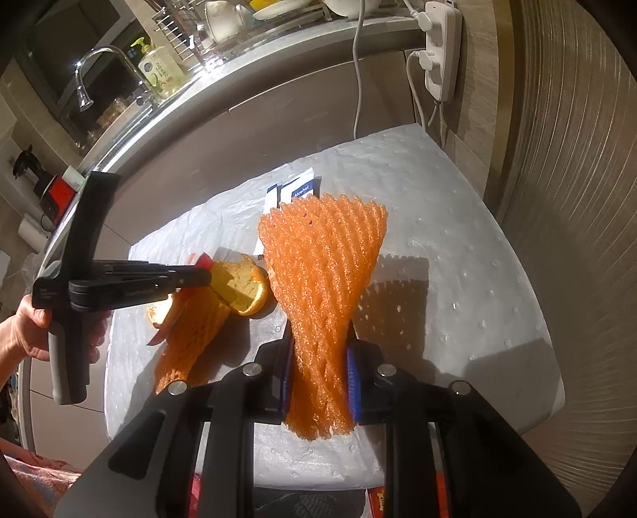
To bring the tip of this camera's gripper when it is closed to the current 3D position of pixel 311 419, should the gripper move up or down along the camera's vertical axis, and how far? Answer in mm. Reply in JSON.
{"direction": "down", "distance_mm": 27}

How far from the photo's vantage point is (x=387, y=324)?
18.6 cm

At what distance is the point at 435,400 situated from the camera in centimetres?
6.4

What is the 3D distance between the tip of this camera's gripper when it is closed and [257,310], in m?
0.11

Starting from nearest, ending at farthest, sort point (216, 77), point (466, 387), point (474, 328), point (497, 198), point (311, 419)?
point (466, 387)
point (311, 419)
point (474, 328)
point (497, 198)
point (216, 77)

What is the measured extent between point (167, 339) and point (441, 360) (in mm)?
264

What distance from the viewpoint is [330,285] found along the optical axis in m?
0.11

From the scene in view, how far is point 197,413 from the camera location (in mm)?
64

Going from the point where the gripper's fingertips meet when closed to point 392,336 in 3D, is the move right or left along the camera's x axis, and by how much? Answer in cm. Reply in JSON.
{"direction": "right", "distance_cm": 5.7}

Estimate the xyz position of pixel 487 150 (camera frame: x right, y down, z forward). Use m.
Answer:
(0.243, -0.160, 0.263)

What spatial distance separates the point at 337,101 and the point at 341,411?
1.328ft

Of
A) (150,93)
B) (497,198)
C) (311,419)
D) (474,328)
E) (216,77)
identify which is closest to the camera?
(311,419)

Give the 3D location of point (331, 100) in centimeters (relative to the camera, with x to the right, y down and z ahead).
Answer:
(2.2, -25.9, 33.2)

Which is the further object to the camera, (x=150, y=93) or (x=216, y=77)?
(x=150, y=93)

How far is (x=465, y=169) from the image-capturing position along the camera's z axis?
359mm

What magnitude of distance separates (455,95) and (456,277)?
0.30m

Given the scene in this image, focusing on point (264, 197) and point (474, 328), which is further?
point (264, 197)

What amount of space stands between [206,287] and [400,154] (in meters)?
0.27

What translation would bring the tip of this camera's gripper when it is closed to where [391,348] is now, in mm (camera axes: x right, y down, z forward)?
(56, 30, 46)

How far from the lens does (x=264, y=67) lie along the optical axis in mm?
270

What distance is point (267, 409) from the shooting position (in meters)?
0.07

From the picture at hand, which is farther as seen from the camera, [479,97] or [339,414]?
[479,97]

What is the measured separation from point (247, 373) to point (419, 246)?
0.18m

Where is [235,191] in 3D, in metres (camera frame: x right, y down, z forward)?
(-0.125, -0.108, 0.349)

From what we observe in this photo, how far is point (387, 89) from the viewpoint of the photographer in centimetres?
31.7

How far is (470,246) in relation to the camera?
0.624 ft

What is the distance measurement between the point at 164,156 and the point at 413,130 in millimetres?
427
